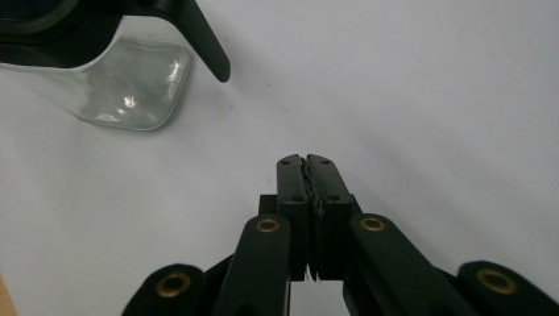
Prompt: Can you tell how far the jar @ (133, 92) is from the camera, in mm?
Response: Looks like 193 millimeters.

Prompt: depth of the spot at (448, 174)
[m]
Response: About 0.157 meters.

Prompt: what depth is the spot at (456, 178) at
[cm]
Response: Roughly 15.6 centimeters.

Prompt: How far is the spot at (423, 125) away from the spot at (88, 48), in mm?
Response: ~171 millimeters

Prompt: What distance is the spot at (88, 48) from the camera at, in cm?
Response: I'd estimate 11.1 centimeters.

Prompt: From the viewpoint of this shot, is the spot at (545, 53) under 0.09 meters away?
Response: no

